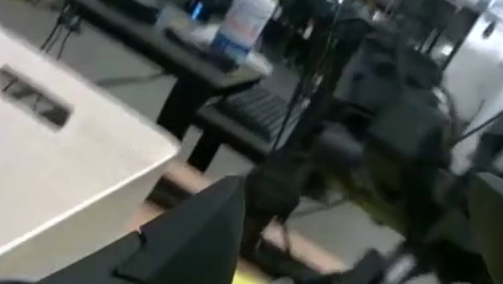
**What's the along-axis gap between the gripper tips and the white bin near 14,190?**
0.256 metres

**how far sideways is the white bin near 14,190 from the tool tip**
0.293 metres left

